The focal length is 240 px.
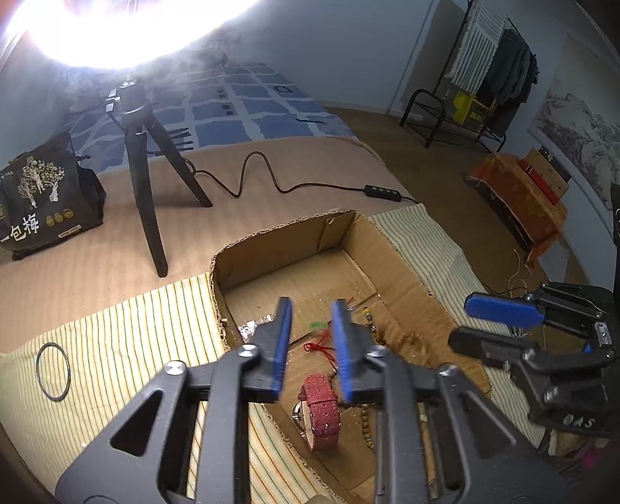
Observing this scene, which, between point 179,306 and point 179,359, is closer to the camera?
point 179,359

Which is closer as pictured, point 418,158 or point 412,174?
point 412,174

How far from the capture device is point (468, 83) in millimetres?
1222

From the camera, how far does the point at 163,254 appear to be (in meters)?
0.229

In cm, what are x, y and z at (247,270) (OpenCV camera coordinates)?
(-6.2, 2.5, 22.6)

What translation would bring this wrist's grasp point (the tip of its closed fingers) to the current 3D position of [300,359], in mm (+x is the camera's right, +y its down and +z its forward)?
(-9, 71, 72)

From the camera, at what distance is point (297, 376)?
192mm

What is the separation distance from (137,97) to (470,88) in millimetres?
2124

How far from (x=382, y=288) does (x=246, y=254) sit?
0.495ft

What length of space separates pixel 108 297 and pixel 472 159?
7.885ft

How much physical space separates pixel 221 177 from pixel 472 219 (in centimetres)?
125.0

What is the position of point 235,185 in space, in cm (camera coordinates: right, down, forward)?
(-11.2, -8.9, 33.7)

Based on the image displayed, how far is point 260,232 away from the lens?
0.205 meters

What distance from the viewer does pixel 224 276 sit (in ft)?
0.692

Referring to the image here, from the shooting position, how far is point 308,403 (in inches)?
5.37

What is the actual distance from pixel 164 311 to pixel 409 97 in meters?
2.244

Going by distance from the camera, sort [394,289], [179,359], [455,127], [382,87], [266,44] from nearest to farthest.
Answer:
[179,359], [394,289], [266,44], [382,87], [455,127]

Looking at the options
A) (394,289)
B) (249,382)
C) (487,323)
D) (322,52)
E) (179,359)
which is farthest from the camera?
(322,52)

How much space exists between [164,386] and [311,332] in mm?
176

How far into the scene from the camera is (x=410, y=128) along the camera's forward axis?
167.6 centimetres

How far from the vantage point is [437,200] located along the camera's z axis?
1.086 m

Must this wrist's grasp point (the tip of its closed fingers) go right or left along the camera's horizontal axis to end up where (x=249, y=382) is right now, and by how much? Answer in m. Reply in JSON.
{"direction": "left", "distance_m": 0.020}

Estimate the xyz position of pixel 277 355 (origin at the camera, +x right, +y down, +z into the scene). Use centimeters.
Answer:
(-1.2, 4.0, 8.0)

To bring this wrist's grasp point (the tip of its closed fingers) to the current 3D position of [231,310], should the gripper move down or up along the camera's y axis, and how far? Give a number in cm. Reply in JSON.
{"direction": "down", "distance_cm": 2.8}

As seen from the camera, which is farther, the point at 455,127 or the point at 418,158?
the point at 455,127

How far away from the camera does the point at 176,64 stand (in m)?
0.590

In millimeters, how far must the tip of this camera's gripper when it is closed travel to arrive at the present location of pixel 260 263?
113
